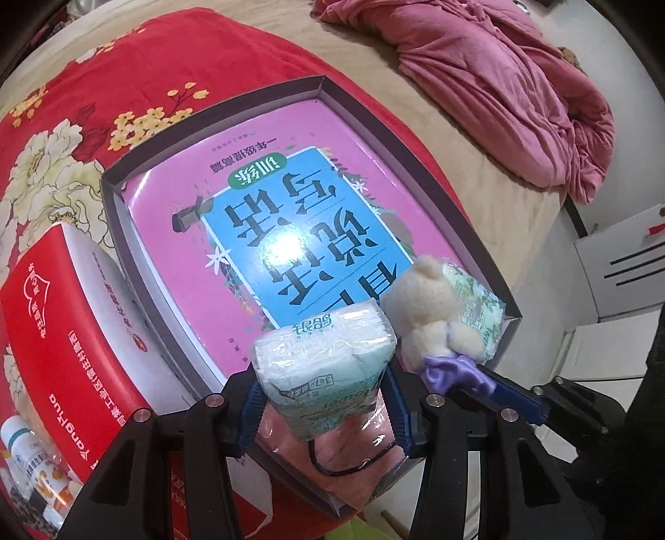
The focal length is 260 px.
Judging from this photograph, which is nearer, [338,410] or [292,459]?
[338,410]

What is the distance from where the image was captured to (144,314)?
4.74 inches

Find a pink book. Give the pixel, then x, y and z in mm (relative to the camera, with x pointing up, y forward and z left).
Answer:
(258, 166), at (94, 185, 56)

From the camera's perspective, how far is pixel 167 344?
0.402 feet

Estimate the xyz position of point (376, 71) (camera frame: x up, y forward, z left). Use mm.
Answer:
(310, 273, -71)

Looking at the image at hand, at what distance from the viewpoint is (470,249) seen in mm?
199

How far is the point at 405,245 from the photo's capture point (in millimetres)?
202

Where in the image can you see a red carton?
(54, 316)

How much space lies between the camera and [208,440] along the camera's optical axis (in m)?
0.057

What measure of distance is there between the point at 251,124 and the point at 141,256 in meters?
0.145

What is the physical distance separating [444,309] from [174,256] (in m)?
0.175

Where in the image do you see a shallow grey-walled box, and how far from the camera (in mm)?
[366, 121], 201 mm

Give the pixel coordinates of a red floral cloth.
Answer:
[104, 104]

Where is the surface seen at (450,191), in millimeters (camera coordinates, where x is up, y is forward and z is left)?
(93, 223, -122)

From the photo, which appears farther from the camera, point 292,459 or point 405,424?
point 292,459

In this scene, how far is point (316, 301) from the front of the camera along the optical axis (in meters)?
0.174

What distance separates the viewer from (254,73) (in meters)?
0.212

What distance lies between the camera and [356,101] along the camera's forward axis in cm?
19.3

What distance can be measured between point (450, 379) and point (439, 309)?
0.038 meters

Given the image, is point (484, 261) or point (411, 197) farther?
point (411, 197)

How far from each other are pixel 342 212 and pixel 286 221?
0.044m
